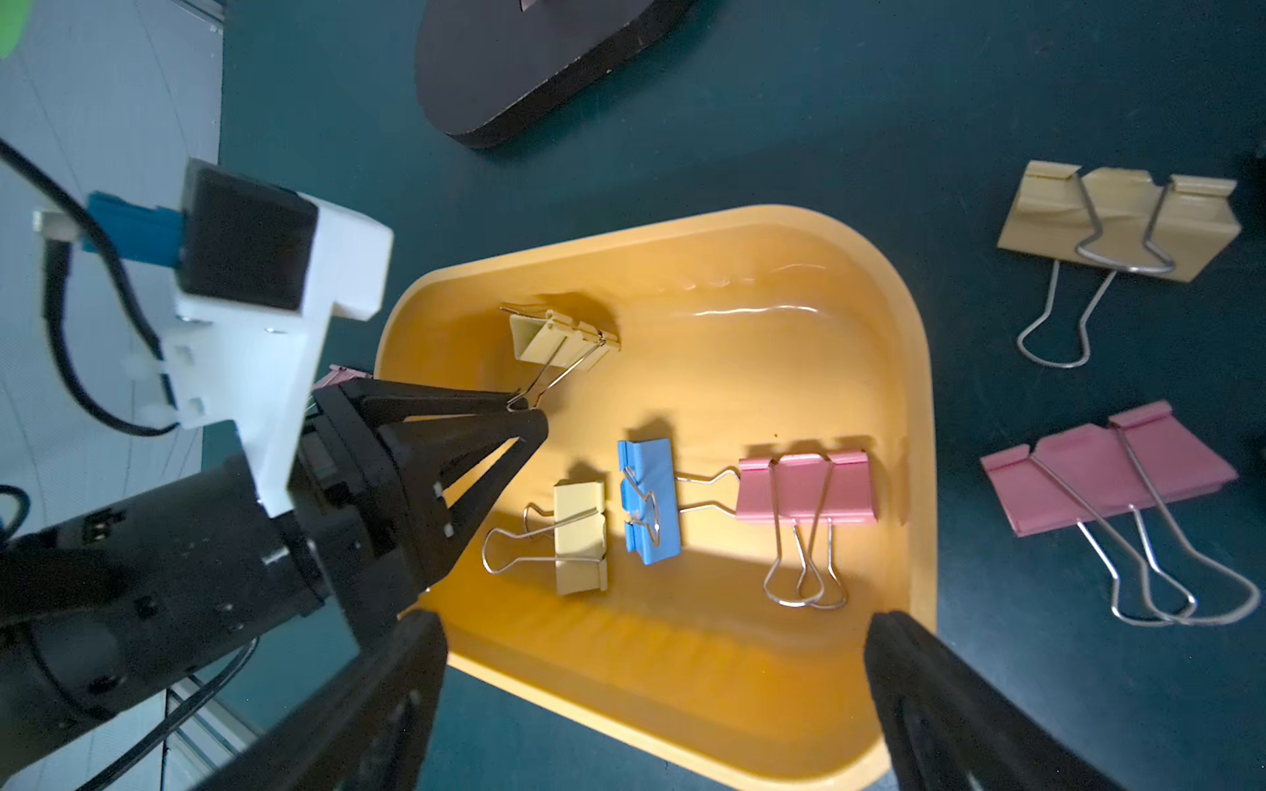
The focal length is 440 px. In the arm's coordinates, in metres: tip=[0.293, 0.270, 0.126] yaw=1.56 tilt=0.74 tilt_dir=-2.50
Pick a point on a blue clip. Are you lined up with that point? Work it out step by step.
Blue clip: pixel (648, 496)
Spot straight below the gripper: (771, 538)
Gap right in the picture: about -0.053 m
Gap up in the picture: about 0.014 m
Picture right, in the arm's axes = (cos(yaw), sin(yaw)) = (cos(1.56), sin(1.56)) = (0.011, 1.000)
Picture up, in the arm's axes = (-sin(yaw), cos(yaw)) = (-1.000, 0.011)
Move = gap right * picture right + gap up * picture up = -0.053 * (0.011, 1.000) + 0.014 * (-1.000, 0.011) = (-0.015, -0.053) m
New position = tip + move = (0.293, 0.270) + (-0.015, -0.053) = (0.278, 0.217) m
Length of the move = sqrt((-0.015)^2 + (-0.053)^2) = 0.055 m
Lined up (within 0.02 m)? 0.055 >= 0.02, so no
